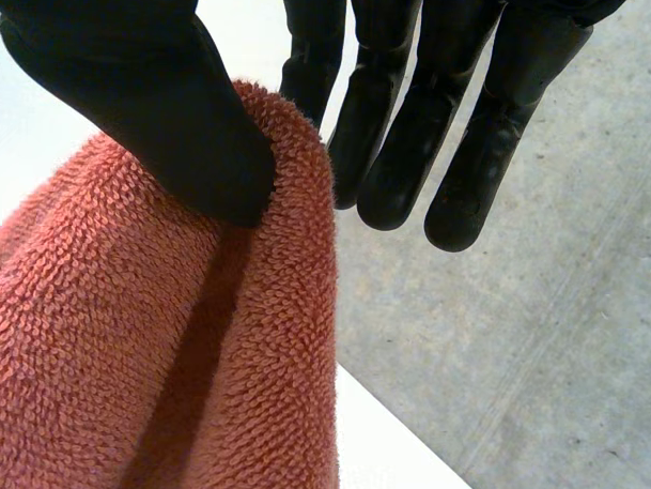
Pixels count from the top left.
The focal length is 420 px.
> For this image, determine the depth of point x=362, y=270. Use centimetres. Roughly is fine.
83 centimetres from the camera.
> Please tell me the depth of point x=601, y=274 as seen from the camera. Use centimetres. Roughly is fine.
Maybe 57 centimetres.
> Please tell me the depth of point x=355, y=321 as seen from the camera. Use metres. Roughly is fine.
The camera is 0.82 metres from point x=355, y=321.
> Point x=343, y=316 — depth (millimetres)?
About 841 millimetres.
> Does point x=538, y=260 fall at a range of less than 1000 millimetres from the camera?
yes
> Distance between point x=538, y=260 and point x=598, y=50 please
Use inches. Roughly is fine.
About 13 inches.
